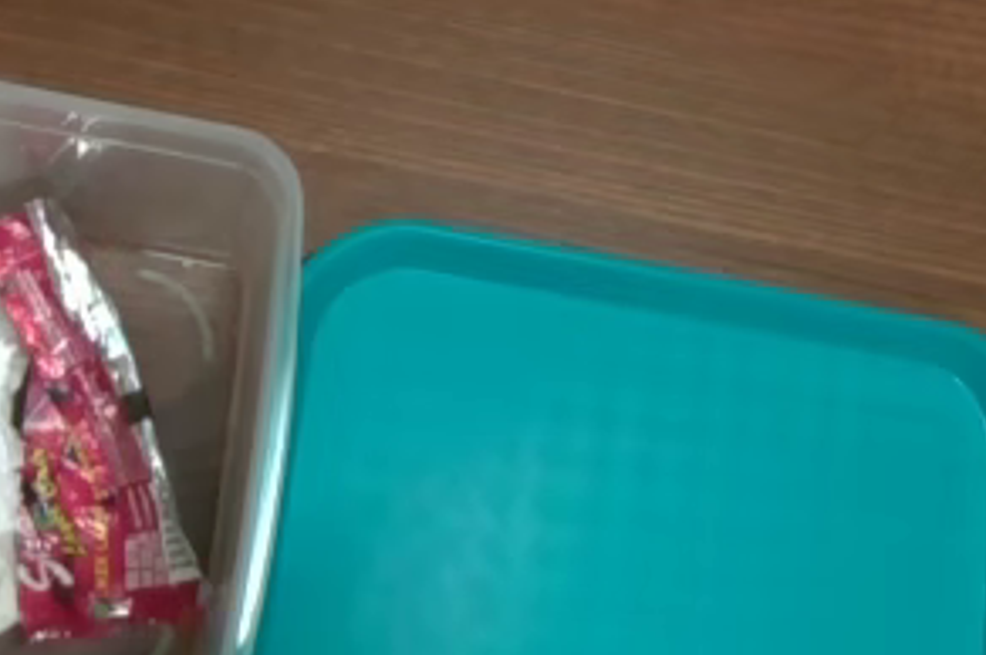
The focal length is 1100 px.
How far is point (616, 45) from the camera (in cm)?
43.3
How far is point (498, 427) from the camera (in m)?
0.398
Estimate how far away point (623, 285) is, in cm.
40.8
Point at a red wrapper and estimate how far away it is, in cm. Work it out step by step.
Position in the image: (109, 579)
Endpoints: (56, 214), (115, 628)
Size in the image = sqrt((115 - 56)^2 + (628 - 214)^2) = 418 px
True size: about 13.1 cm
Distance = focal length * true size / size in the image = 1100 * 13.1 / 418 = 34.5 cm
